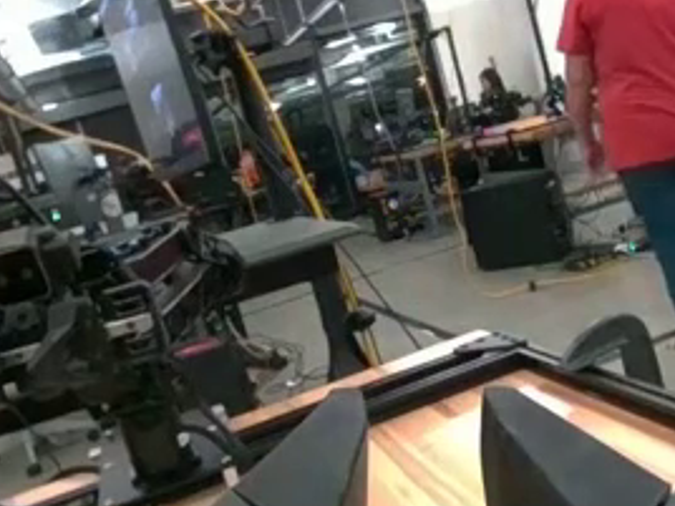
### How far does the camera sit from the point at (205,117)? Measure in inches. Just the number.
46.2

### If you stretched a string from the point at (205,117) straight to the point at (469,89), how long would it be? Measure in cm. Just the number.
452.8

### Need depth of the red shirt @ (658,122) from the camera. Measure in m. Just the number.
2.294

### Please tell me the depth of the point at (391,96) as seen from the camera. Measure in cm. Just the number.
559.2

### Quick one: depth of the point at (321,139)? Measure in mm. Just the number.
5613

